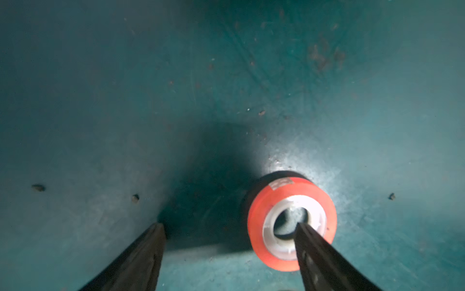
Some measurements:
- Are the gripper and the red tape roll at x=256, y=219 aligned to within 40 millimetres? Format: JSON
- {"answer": true}
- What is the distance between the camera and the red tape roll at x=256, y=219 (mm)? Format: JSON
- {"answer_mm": 91}
